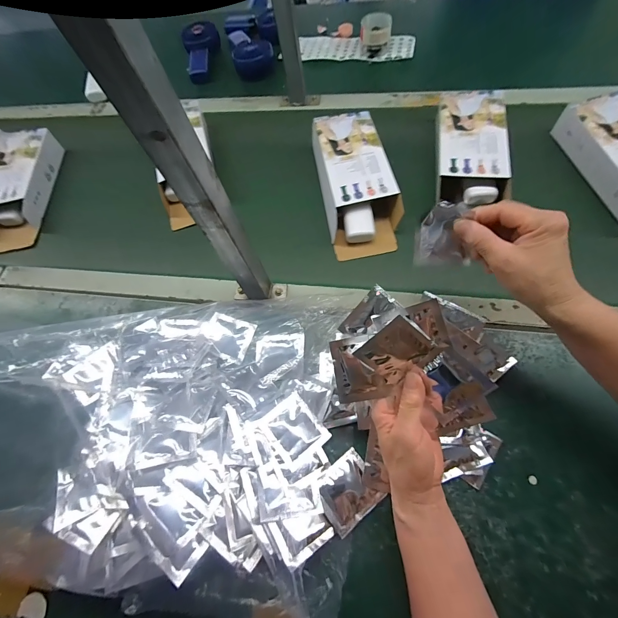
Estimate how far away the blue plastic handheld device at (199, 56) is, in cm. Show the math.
Edges: (197, 21), (208, 81)
Actual size ≈ 14.6 cm
Size in pixels = √((208 - 197)² + (81 - 21)²) = 61 px
Focal length ≈ 310 px
Distance = focal length · actual size / size in pixels = 310 · 14.6 / 61 = 74.2 cm
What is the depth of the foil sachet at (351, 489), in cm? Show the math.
Edges: (338, 535), (385, 492)
Actual size ≈ 7.4 cm
Size in pixels = √((385 - 338)² + (535 - 492)²) = 64 px
Distance = focal length · actual size / size in pixels = 310 · 7.4 / 64 = 35.8 cm
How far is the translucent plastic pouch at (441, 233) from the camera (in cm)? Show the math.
Edges: (441, 201), (441, 265)
Actual size ≈ 7.3 cm
Size in pixels = 265 - 201 = 64 px
Distance = focal length · actual size / size in pixels = 310 · 7.3 / 64 = 35.4 cm
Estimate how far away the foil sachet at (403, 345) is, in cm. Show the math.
Edges: (373, 371), (422, 330)
Actual size ≈ 6.4 cm
Size in pixels = √((422 - 373)² + (371 - 330)²) = 64 px
Distance = focal length · actual size / size in pixels = 310 · 6.4 / 64 = 31.0 cm
